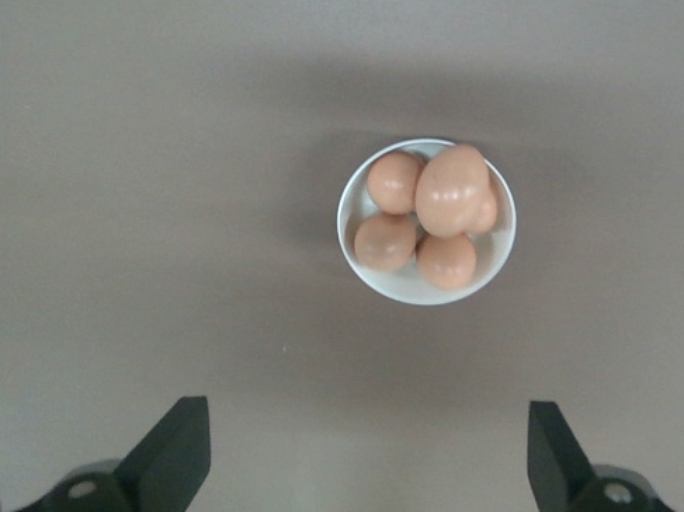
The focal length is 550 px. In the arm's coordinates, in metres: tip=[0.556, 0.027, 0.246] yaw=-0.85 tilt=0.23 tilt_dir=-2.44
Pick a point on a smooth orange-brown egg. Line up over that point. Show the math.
Smooth orange-brown egg: at (385, 236)
Where the gripper would land: (389, 204)
Offset right in the picture ~ -0.004 m
Offset up in the picture ~ -0.023 m
Picture right, in the arm's axes = (cos(yaw), sin(yaw)) = (cos(-0.85), sin(-0.85)) = (0.660, -0.751)
Picture up, in the arm's axes = (-sin(yaw), cos(yaw)) = (0.751, 0.660)
Move = offset right * picture right + offset up * picture up = -0.004 * (0.660, -0.751) + (-0.023) * (0.751, 0.660) = (-0.020, -0.012) m
Goal = tip + move = (0.556, 0.027) + (-0.020, -0.012) = (0.536, 0.015) m
Length of the move = sqrt((-0.020)**2 + (-0.012)**2) = 0.023 m
Lined up to begin with (within 0.02 m)? 0.023 >= 0.02, so no
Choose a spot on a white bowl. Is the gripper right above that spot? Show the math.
White bowl: at (403, 285)
Where the gripper would land: (389, 204)
Offset right in the picture ~ 0.008 m
Offset up in the picture ~ -0.064 m
Picture right, in the arm's axes = (cos(yaw), sin(yaw)) = (cos(-0.85), sin(-0.85)) = (0.660, -0.751)
Picture up, in the arm's axes = (-sin(yaw), cos(yaw)) = (0.751, 0.660)
Move = offset right * picture right + offset up * picture up = 0.008 * (0.660, -0.751) + (-0.064) * (0.751, 0.660) = (-0.043, -0.048) m
Goal = tip + move = (0.556, 0.027) + (-0.043, -0.048) = (0.513, -0.021) m
Length of the move = sqrt((-0.043)**2 + (-0.048)**2) = 0.064 m
Lined up (within 0.02 m)? 0.064 >= 0.02, so no
